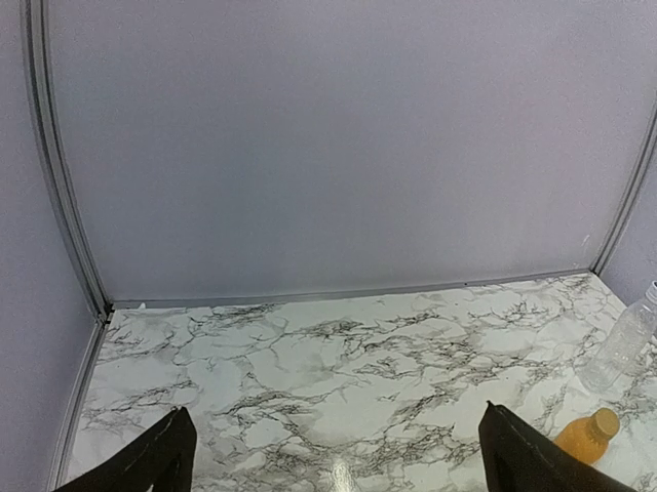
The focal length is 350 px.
Along the camera's viewing axis, the spot at pixel <130, 227> is 19.6 in out.
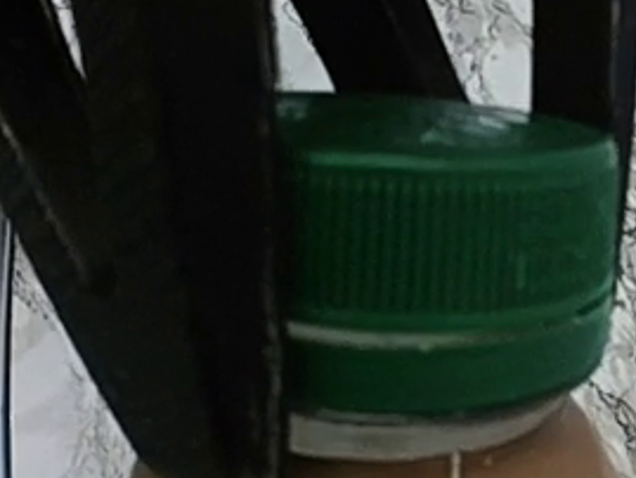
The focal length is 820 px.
Along the camera's viewing axis, the spot at pixel <372, 60> is 4.2 in out.
